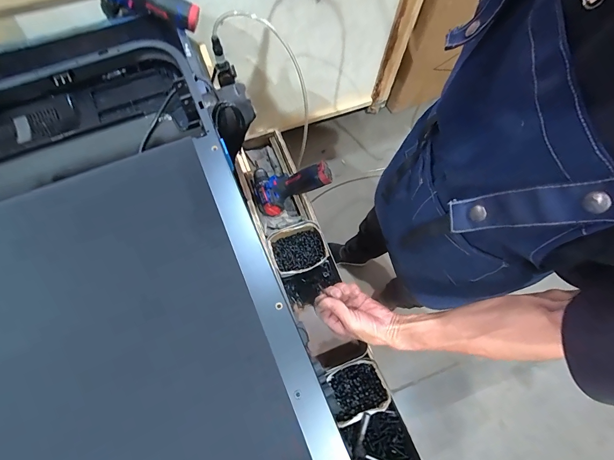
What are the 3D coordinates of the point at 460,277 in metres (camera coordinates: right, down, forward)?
(0.250, 0.078, 0.537)

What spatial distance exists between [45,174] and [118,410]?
400 millimetres

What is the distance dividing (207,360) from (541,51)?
55.4 centimetres

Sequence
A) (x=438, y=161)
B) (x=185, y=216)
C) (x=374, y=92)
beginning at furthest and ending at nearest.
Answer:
(x=374, y=92) > (x=185, y=216) > (x=438, y=161)

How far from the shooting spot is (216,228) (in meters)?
0.541

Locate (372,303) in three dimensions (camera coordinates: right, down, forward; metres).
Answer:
(0.108, 0.123, 0.544)

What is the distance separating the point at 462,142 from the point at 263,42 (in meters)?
0.917

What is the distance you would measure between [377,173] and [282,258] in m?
0.883

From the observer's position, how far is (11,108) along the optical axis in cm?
56.4

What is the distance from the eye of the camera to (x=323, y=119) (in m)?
1.537

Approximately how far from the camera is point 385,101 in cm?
153.5

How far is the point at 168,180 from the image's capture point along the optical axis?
0.495 m

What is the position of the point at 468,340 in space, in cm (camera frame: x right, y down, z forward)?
(21.4, 14.7, 43.5)

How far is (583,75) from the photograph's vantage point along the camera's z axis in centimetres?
21.2

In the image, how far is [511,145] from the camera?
275 mm

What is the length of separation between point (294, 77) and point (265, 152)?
511 millimetres

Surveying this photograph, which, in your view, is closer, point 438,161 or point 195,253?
point 438,161

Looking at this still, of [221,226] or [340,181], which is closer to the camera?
[221,226]

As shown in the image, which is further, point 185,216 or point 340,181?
point 340,181

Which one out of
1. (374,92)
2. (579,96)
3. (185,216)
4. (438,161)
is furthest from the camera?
(374,92)

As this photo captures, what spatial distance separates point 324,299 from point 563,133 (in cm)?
36.8

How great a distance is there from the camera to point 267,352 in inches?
21.43

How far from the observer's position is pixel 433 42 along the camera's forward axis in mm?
1270
